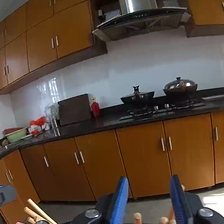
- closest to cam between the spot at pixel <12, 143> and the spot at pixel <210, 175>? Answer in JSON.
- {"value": "spot at pixel <210, 175>"}
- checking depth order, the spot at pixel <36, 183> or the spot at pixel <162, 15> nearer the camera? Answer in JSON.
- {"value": "spot at pixel <162, 15>"}
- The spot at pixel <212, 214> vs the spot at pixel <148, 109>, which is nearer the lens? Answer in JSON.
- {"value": "spot at pixel <212, 214>"}
